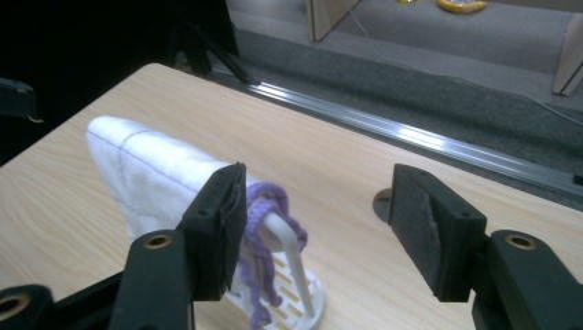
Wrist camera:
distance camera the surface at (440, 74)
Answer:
roughly 140 centimeters
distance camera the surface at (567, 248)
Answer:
roughly 29 centimeters
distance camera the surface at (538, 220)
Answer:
roughly 31 centimeters
